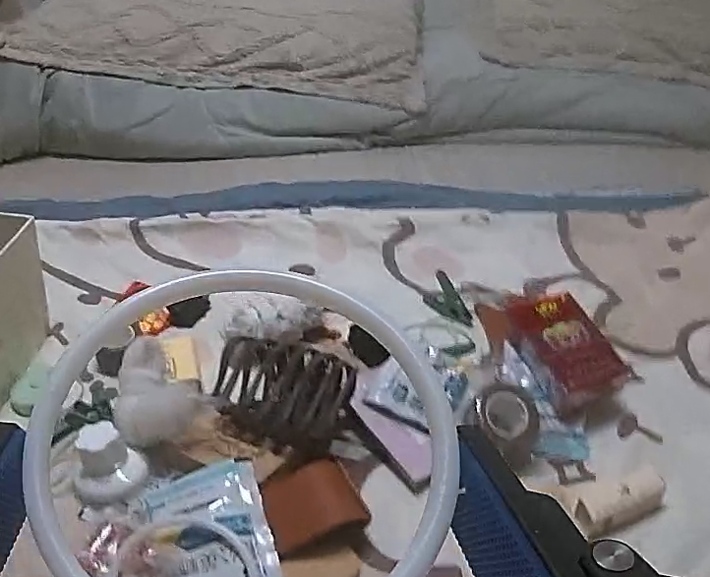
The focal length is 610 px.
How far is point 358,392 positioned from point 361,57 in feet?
2.006

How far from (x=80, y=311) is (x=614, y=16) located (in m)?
0.885

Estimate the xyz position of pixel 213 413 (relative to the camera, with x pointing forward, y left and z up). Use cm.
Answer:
(38.9, 9.2, -8.3)

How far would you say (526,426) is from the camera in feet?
1.164

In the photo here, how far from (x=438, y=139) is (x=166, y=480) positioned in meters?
0.676

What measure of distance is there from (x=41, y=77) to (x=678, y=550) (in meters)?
0.956

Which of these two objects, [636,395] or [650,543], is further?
[636,395]

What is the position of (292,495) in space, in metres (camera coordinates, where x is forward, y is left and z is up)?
(0.318, 0.031, -0.113)

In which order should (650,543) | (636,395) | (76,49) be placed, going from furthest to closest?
(76,49)
(636,395)
(650,543)

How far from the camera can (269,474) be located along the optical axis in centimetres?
33.7

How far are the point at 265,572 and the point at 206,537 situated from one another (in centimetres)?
3.9

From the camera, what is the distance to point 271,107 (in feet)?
2.776

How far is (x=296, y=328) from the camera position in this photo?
452 mm

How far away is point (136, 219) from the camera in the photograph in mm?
609

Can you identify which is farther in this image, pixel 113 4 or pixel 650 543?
pixel 113 4

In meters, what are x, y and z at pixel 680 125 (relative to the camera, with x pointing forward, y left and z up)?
(0.834, -0.523, 0.244)

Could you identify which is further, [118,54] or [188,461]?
[118,54]

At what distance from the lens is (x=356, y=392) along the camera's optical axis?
1.294 ft

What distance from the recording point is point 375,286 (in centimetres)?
53.2

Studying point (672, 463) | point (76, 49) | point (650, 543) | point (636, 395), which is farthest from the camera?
point (76, 49)

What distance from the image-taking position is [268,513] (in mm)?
313

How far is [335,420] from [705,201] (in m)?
0.508

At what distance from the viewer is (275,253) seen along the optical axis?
57.4 centimetres
